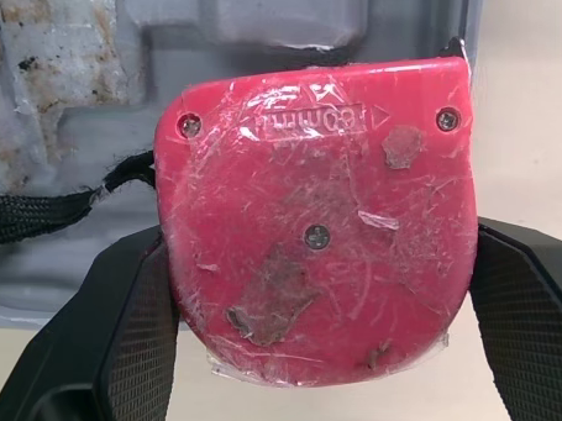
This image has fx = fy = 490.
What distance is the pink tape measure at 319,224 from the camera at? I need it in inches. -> around 3.5 inches
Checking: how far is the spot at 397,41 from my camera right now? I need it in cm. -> around 11.1 centimeters
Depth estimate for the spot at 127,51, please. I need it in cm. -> around 11.0 centimeters
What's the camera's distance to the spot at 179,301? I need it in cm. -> around 9.1 centimeters
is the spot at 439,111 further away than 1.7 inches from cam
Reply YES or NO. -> YES
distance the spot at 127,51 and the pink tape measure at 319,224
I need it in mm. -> around 61 millimeters
